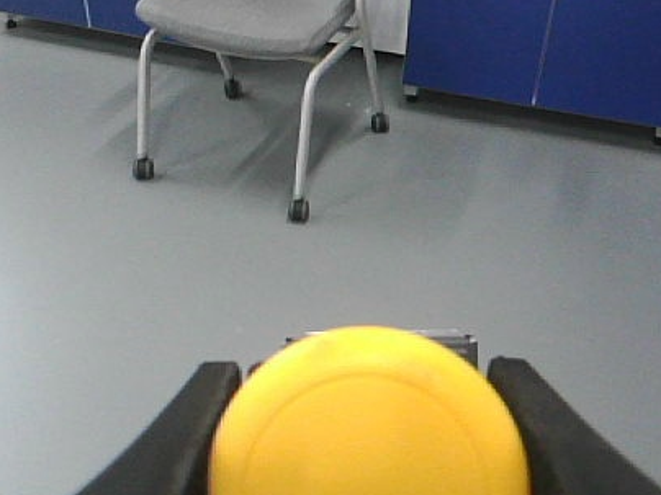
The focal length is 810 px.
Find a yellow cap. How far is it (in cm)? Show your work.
Pixel: (372, 486)
Opposite edges: (210, 481), (527, 481)
Size in the image = 527 - 210 = 317 px
Real size ≈ 3.6 cm
Depth = focal length * real size / size in the image = 810 * 3.6 / 317 = 9.2 cm
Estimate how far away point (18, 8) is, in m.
2.729
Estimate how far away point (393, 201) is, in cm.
206.5
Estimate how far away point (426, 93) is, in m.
2.584
